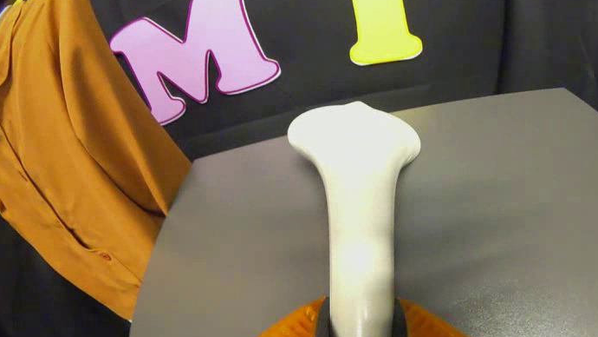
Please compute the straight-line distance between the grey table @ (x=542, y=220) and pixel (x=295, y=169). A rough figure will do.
about 237 millimetres
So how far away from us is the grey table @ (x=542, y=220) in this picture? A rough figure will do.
about 149 millimetres
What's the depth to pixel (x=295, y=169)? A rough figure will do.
about 297 millimetres
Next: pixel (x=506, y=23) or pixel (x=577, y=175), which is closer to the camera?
pixel (x=577, y=175)
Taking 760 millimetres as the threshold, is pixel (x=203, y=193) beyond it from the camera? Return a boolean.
false
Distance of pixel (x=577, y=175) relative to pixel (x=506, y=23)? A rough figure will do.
about 576 millimetres
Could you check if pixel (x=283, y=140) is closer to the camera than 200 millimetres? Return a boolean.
false
